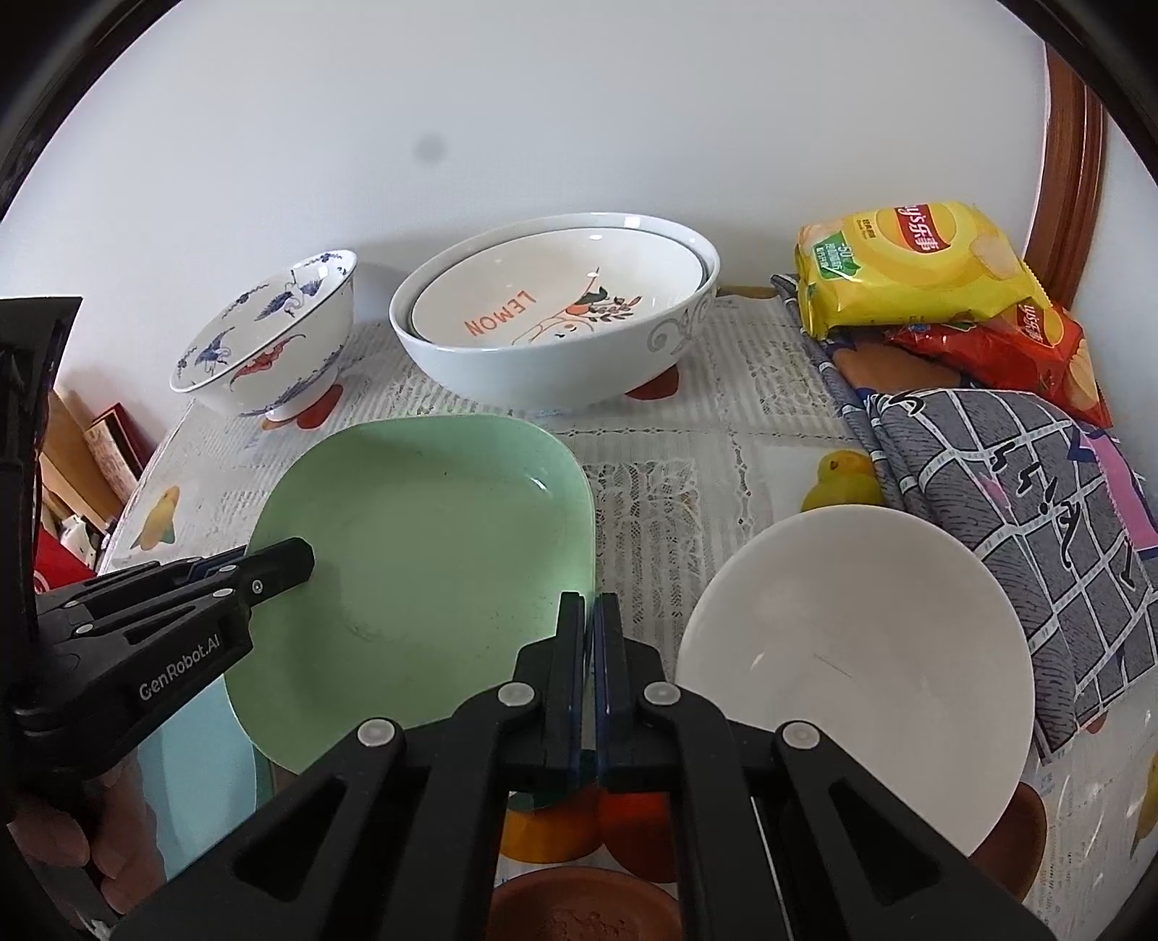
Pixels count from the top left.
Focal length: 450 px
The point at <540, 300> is 1.7 cm above the work surface.
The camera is 16.9 cm above the work surface.
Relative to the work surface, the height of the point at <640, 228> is 6.1 cm.
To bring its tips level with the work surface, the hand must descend 4.5 cm.
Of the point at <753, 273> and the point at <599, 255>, the point at <753, 273> is lower.
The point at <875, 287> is 6.1 cm above the work surface.
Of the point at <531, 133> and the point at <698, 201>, the point at <698, 201> is lower.
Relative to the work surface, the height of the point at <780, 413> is 0.0 cm.
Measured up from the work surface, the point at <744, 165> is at 10.3 cm.
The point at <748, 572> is 5.4 cm above the work surface.
